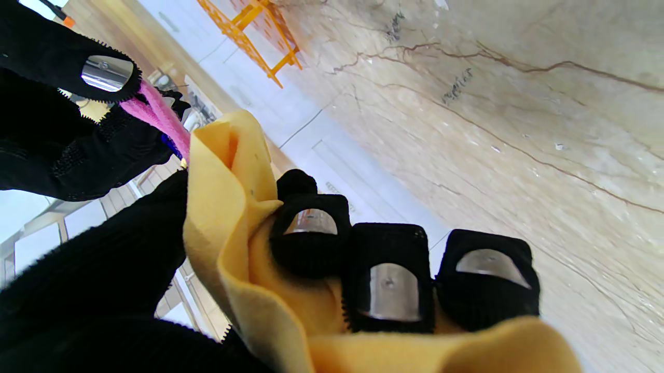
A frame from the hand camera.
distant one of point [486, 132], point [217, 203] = point [486, 132]
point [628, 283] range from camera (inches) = 6.9
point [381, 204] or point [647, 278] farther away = point [381, 204]
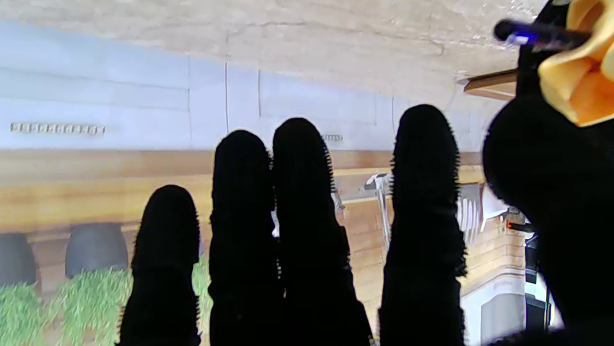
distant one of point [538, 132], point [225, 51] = point [225, 51]
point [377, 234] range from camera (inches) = 24.9
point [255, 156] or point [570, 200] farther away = point [255, 156]
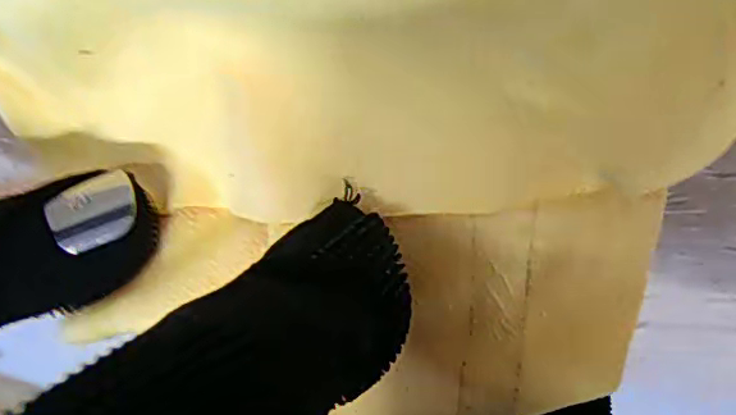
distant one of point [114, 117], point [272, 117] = point [114, 117]
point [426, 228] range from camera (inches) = 4.8
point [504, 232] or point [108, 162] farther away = point [108, 162]
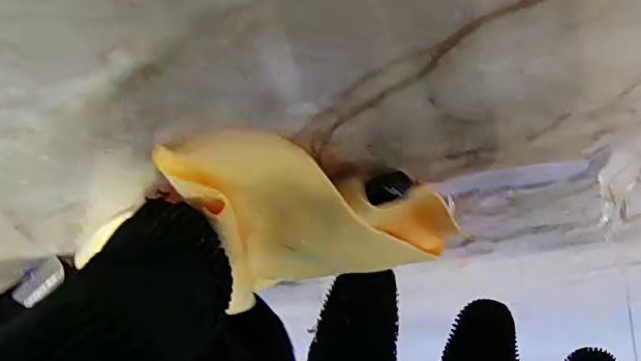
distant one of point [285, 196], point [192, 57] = point [285, 196]
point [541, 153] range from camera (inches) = 4.0
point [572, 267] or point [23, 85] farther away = point [572, 267]
